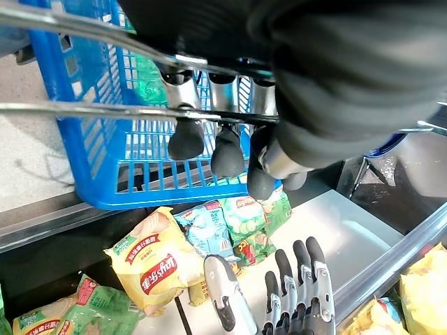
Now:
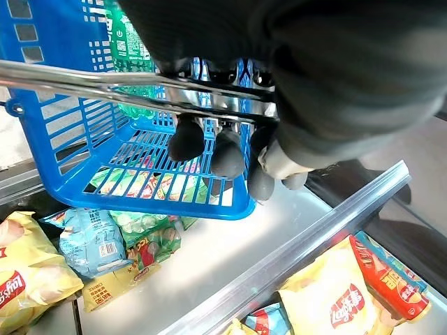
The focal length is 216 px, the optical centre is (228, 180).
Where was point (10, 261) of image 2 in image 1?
[163, 245]
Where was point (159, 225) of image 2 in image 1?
[257, 230]
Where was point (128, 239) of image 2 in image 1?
[235, 238]
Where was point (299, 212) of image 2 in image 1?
[366, 232]
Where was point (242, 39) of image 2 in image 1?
on the gripper
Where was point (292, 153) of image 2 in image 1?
on the gripper
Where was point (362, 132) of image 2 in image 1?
on the gripper
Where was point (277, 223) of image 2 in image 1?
[347, 240]
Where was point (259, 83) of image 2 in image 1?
on the gripper
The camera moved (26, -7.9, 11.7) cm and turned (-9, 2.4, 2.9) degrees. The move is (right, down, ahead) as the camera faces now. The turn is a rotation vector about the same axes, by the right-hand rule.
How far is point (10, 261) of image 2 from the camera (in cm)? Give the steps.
Match in image 1: (163, 245)
Lens distortion: small
Corrected for the turn = (163, 245) rotated by (9, -2.4, -2.9) degrees = (158, 213)
Shift in x = 158 − 10 = 148 px
Pixels from centre = 158 − 228 = -70 px
Depth = (focal length × move right − pixels from centre × move ahead) / shift = (216 × 26 − (-70) × 11.7) / 148 = (5616 − (-819)) / 148 = 6435 / 148 = 43.5 cm
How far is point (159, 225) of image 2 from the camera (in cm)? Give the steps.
Match in image 1: (257, 230)
Lens distortion: small
Corrected for the turn = (257, 230) rotated by (9, -2.4, -2.9) degrees = (249, 194)
Shift in x = 249 − 159 = 90 px
Pixels from centre = 249 − 228 = 21 px
Depth = (focal length × move right − pixels from centre × move ahead) / shift = (216 × 26 − 21 × 11.7) / 90 = (5616 − 245.7) / 90 = 5370.3 / 90 = 59.7 cm
